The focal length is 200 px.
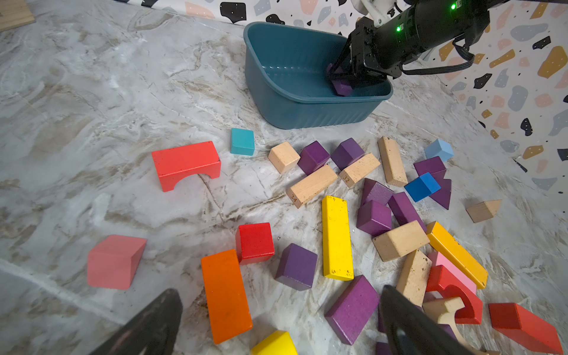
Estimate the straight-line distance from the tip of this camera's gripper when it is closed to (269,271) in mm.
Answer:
111

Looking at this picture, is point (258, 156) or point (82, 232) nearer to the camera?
point (82, 232)

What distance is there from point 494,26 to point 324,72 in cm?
50.1

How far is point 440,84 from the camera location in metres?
0.61

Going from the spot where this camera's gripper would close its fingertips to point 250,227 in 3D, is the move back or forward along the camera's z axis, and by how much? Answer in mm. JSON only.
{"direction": "forward", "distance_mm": 93}

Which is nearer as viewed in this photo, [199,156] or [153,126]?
[199,156]

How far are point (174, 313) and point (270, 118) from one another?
24.2 centimetres

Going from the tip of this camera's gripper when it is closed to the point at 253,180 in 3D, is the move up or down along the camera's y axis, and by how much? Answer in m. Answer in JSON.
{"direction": "up", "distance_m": 0.051}

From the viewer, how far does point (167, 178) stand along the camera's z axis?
0.19 meters

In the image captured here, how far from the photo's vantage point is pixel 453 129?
1.588ft

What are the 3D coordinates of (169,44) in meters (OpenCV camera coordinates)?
(-0.173, -0.199, 0.308)

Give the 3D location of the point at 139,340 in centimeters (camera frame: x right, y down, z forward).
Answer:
(-4.7, 5.0, 6.6)

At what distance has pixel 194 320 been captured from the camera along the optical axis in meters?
0.16

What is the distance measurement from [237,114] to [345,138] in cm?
18.0

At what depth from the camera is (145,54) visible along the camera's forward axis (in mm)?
282

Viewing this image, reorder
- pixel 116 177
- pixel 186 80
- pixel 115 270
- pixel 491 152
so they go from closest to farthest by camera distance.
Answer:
1. pixel 115 270
2. pixel 116 177
3. pixel 186 80
4. pixel 491 152

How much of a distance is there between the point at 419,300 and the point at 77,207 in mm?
352

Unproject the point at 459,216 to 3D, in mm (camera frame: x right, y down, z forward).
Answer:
(299, 55, 334)

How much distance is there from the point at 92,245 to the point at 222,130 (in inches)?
6.60

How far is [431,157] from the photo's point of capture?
1.219 ft

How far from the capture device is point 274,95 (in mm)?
254

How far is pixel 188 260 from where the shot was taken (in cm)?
17.9

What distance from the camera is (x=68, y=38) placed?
253 mm

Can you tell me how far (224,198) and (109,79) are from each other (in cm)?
20.2

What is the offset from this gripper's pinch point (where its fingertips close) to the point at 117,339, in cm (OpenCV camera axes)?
(-5.2, -0.4, -3.2)

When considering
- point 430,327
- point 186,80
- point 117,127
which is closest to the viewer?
point 430,327

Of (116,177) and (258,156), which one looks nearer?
(116,177)
